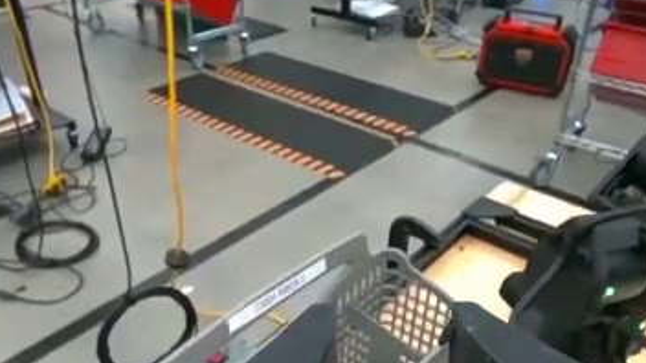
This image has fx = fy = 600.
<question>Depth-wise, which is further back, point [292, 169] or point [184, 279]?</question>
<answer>point [292, 169]</answer>
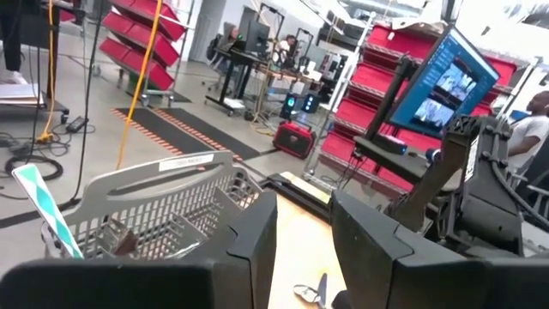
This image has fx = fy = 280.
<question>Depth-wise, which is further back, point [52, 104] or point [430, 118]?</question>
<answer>point [52, 104]</answer>
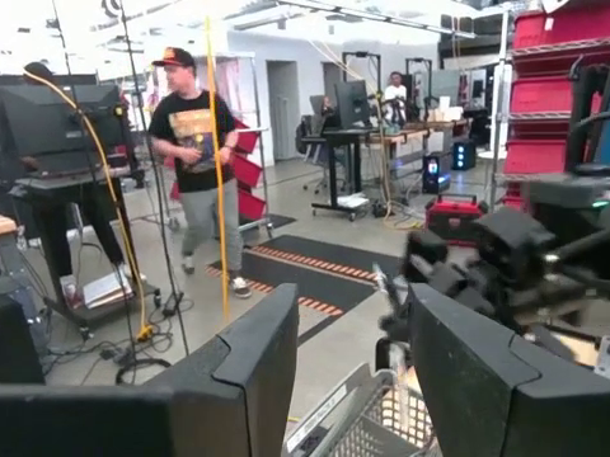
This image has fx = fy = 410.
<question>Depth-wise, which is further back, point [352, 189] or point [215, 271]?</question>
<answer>point [352, 189]</answer>
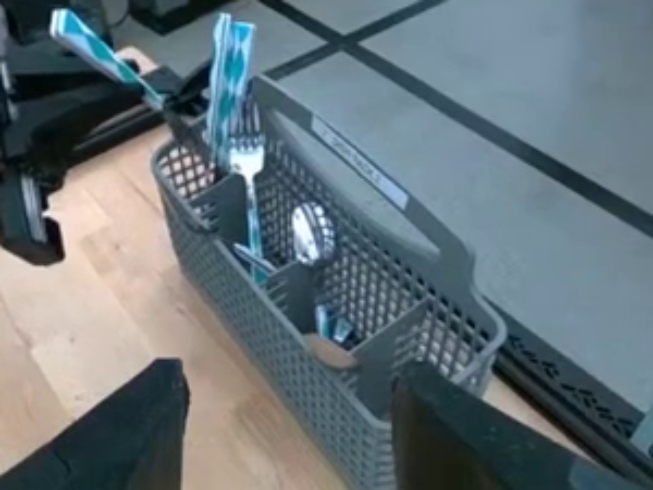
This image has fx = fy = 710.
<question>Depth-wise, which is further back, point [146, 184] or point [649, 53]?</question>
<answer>point [649, 53]</answer>
